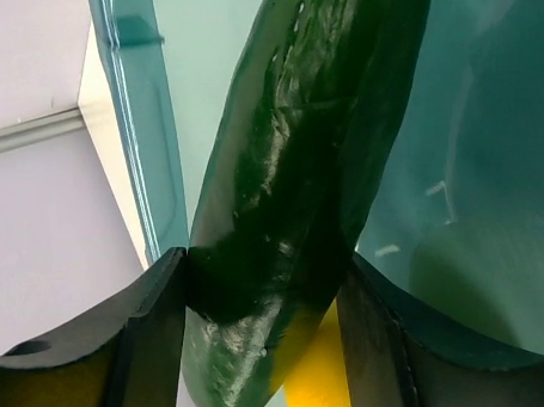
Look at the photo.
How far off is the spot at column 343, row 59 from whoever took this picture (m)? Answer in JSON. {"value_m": 0.084}
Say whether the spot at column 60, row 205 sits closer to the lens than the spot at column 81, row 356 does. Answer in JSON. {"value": false}
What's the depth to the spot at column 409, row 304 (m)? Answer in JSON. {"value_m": 0.097}
